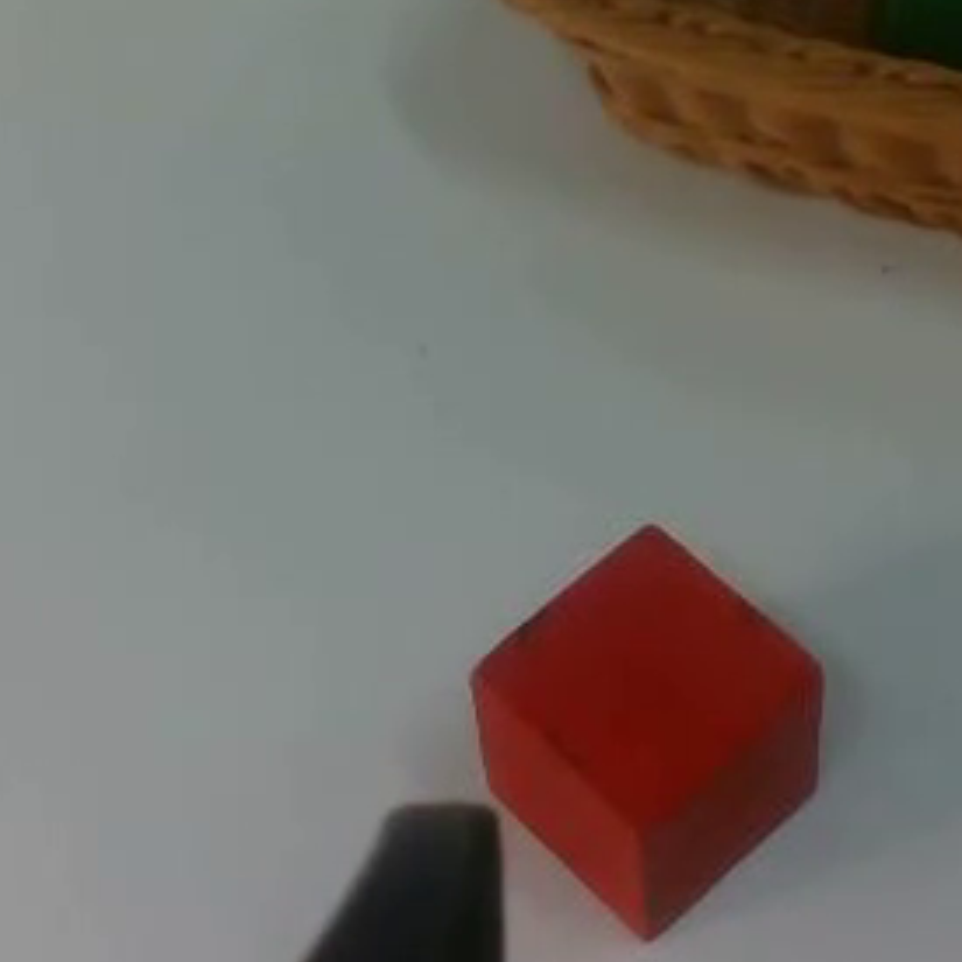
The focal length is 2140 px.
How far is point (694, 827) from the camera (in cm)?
39.9
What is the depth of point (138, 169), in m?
0.57
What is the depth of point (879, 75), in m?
0.48
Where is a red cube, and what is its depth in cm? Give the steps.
Location: (652, 704)
Edges: (540, 613), (760, 833)
Size in pixels = √((760 − 540)² + (833 − 613)²) = 311 px
True size ≈ 6.2 cm
Depth = focal length × true size ÷ size in pixels = 2140 × 6.2 ÷ 311 = 42.7 cm
